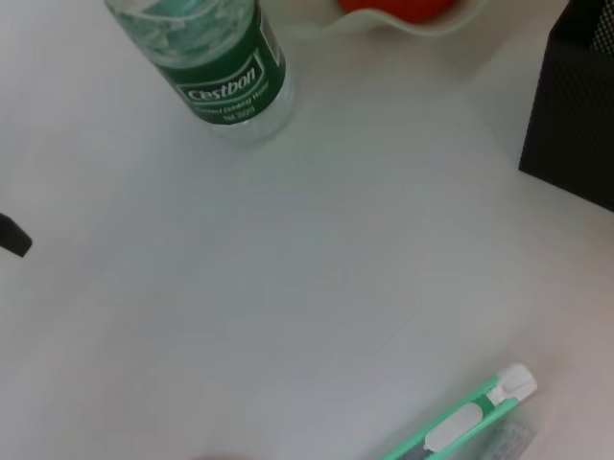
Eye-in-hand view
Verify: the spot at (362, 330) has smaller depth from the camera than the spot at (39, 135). Yes.
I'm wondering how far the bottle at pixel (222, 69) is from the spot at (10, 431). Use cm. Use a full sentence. The distance separating the spot at (10, 431) and the bottle at pixel (222, 69) is roughly 21.7 centimeters.
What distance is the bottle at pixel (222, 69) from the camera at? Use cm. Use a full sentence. The camera sees the bottle at pixel (222, 69) at a depth of 25.8 centimeters.
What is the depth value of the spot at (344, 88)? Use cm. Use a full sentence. The distance from the camera to the spot at (344, 88) is 32.2 centimeters.
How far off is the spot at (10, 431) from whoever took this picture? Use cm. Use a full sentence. The spot at (10, 431) is at a depth of 30.5 centimeters.
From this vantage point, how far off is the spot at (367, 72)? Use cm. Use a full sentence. From where the picture was taken, the spot at (367, 72) is about 32.2 centimeters away.
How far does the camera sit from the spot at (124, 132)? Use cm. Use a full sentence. The distance from the camera to the spot at (124, 132) is 34.5 centimeters.
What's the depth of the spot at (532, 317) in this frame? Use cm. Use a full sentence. The distance from the camera to the spot at (532, 317) comes out to 26.5 centimeters.
